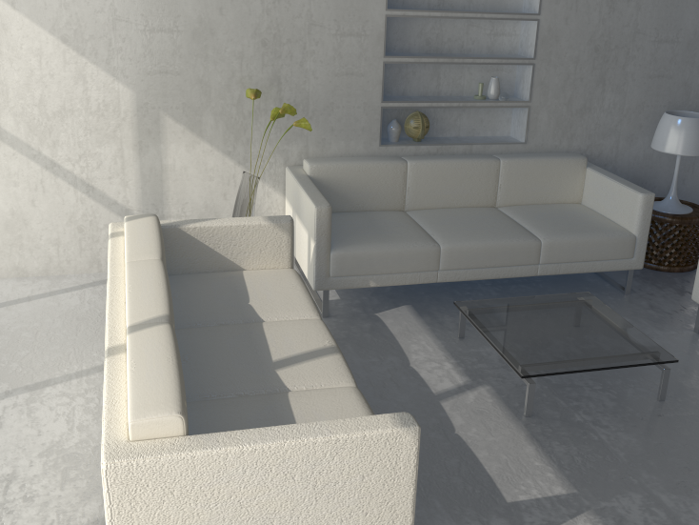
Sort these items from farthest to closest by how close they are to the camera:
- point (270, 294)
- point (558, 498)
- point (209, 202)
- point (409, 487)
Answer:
point (209, 202) > point (270, 294) > point (558, 498) > point (409, 487)

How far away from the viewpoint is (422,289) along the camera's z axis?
4679 mm

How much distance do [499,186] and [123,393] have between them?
3095 mm

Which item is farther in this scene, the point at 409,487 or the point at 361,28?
the point at 361,28

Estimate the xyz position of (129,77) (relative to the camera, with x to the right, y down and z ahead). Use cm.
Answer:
(-113, -96, 444)

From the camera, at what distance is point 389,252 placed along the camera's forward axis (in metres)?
4.21

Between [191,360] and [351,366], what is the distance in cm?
99

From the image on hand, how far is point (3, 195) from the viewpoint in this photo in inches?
177

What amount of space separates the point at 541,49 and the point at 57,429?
337 cm

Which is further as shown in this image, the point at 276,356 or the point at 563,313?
the point at 563,313

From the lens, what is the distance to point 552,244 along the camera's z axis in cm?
443

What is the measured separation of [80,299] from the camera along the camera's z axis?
4.40 metres

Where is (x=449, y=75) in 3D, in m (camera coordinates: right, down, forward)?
(0.61, -1.13, 5.08)

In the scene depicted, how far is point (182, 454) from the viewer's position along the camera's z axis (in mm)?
2070

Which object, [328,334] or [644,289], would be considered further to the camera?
[644,289]

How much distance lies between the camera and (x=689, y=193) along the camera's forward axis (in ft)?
18.2

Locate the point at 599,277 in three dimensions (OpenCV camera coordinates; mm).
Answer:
(1480, 90, 4934)

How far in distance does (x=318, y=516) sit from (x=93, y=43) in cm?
301

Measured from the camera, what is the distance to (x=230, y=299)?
3.49 m

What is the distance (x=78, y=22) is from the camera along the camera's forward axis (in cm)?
429

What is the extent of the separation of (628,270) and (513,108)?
1284 millimetres

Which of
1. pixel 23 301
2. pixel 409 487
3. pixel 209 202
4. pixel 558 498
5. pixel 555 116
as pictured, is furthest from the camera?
pixel 555 116

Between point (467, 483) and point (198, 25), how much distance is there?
109 inches
